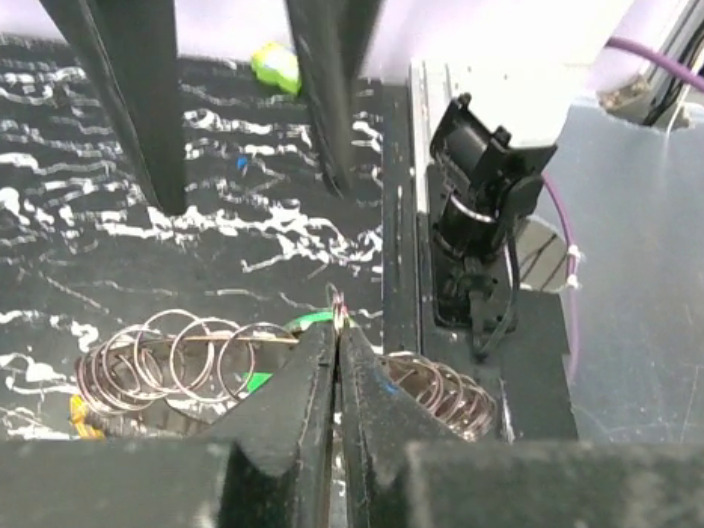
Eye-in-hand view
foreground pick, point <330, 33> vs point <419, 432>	point <419, 432>
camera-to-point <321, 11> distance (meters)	0.123
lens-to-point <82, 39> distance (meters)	0.128
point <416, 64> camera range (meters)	0.738
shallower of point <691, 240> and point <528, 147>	point <528, 147>
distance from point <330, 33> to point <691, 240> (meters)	0.599
